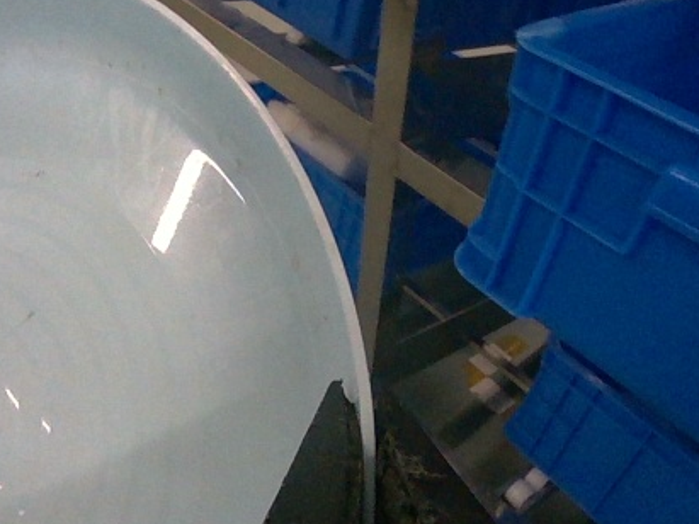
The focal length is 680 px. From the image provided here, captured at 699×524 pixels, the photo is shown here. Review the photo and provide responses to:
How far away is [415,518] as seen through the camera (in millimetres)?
74

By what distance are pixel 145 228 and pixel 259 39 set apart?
676 millimetres

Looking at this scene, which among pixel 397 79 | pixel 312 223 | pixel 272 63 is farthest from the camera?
pixel 272 63

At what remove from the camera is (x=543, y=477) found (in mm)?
845

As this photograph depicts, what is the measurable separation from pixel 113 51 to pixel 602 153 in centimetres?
28.5

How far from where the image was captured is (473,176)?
59.2 cm

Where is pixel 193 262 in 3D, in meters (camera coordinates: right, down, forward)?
(-0.027, 0.000, 0.118)

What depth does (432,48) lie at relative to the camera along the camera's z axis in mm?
574

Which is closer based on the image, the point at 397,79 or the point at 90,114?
the point at 90,114

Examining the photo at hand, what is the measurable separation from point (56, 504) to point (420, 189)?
1.751 ft

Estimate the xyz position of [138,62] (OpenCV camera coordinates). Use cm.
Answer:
(-3.7, -3.5, 11.7)

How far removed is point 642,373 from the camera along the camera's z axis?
15.20 inches

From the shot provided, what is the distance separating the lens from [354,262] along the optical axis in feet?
3.132

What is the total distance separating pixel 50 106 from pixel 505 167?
12.38 inches

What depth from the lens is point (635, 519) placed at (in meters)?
0.787

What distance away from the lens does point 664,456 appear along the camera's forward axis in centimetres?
74.1

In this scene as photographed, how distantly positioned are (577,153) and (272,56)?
44.5 centimetres

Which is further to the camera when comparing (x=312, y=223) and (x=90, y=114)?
(x=90, y=114)

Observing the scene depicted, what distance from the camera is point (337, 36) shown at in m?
0.713

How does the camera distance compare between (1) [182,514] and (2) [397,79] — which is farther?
(2) [397,79]

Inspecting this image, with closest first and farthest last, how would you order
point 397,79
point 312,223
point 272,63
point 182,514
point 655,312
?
1. point 312,223
2. point 182,514
3. point 655,312
4. point 397,79
5. point 272,63

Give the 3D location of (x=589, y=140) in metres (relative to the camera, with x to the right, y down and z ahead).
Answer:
(0.118, -0.061, 0.348)

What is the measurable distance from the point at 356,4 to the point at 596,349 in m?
0.435
